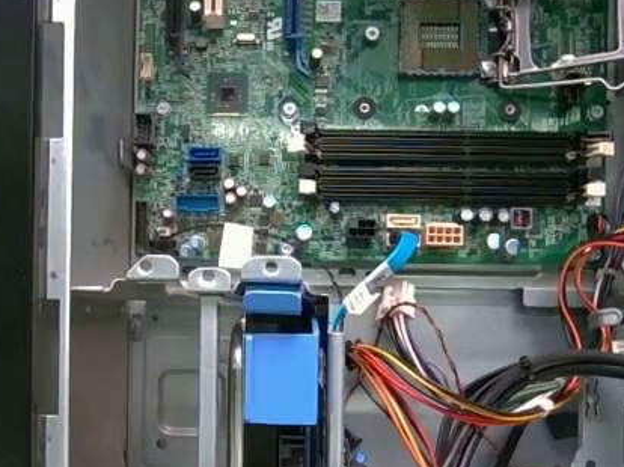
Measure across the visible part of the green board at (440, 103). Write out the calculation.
Actual size: about 24.5 cm
Opposite edges: (138, 102), (605, 105)
Size in pixels = sqrt((605 - 138)^2 + (105 - 102)^2) = 467 px
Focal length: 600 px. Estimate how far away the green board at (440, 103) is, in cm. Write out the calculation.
Distance from the camera = focal length * actual size / size in pixels = 600 * 24.5 / 467 = 31.5 cm
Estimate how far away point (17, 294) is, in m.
0.16
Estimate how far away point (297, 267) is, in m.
0.17
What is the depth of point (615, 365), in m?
0.24
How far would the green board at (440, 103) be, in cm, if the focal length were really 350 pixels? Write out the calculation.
Distance from the camera = focal length * actual size / size in pixels = 350 * 24.5 / 467 = 18.4 cm
